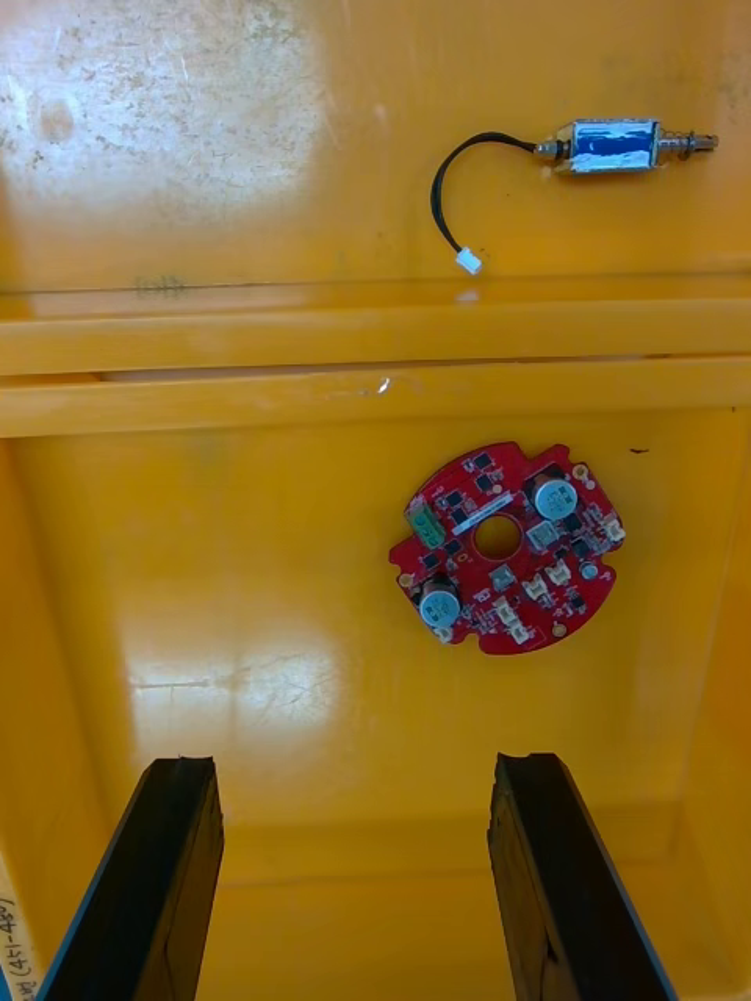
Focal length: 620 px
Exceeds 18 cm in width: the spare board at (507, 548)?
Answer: No
